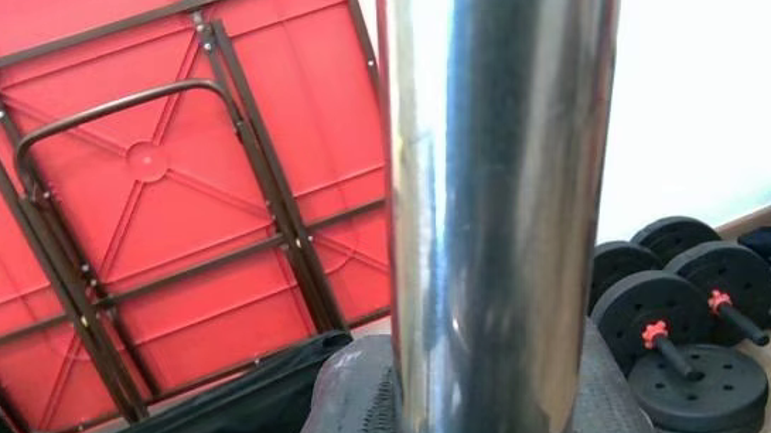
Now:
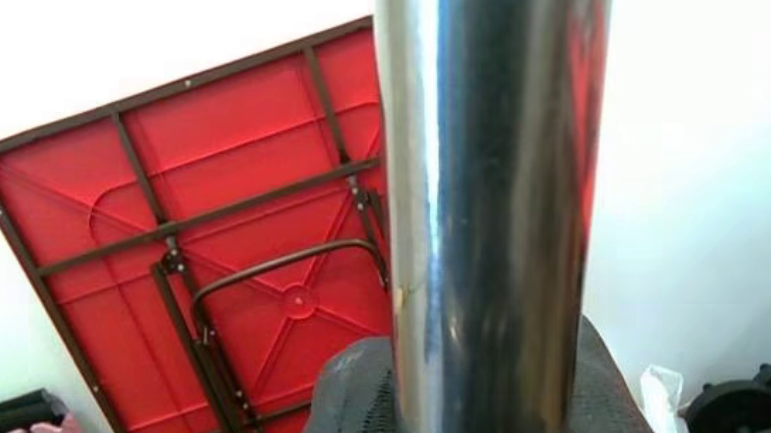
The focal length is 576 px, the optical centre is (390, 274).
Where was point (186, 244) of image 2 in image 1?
[4, 88]
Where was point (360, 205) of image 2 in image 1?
[207, 46]
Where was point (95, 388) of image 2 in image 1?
out of view
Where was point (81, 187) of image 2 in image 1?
out of view
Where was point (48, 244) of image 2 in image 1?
out of view
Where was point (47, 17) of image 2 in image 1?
out of view
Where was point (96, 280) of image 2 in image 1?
out of view
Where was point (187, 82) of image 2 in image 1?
out of view
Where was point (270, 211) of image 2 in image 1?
[105, 52]
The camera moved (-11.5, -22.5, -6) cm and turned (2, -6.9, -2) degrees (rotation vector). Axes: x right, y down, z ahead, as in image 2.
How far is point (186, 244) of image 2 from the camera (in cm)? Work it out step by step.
Same point in image 1: (4, 88)
Lens distortion: small
Corrected for the turn = (4, 88) rotated by (-2, 6.9, 2) degrees = (106, 111)
Disparity in y = 111 - 244 = -133 px
Pixels from centre = 111 - 274 = -163 px
Depth = (focal length × move down - pixels from centre × move ahead) / disparity = (576 × (-22.5) - (-163) × (-6)) / (-133) = (-12960 - 978) / (-133) = -13938 / (-133) = 104.8 cm
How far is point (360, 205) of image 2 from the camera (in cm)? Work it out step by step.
Same point in image 1: (207, 46)
Lens distortion: small
Corrected for the turn = (207, 46) rotated by (-2, 6.9, 2) degrees = (290, 70)
Disparity in y = 70 - 205 = -135 px
Pixels from centre = 70 - 274 = -204 px
Depth = (focal length × move down - pixels from centre × move ahead) / disparity = (576 × (-22.5) - (-204) × (-6)) / (-135) = (-12960 - 1224) / (-135) = -14184 / (-135) = 105.1 cm
